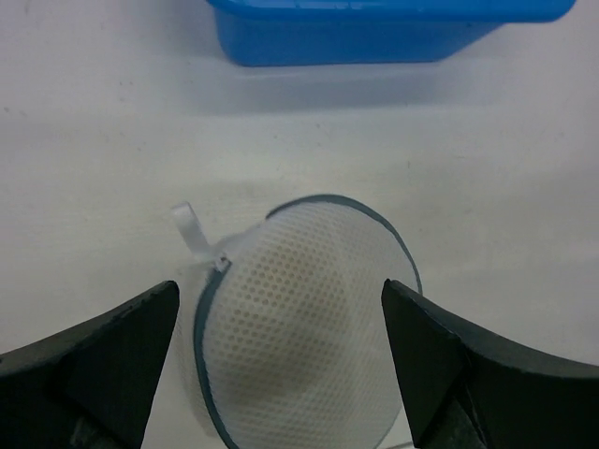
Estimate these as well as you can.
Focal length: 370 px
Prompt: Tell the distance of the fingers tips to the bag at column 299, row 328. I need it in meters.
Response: 0.046 m

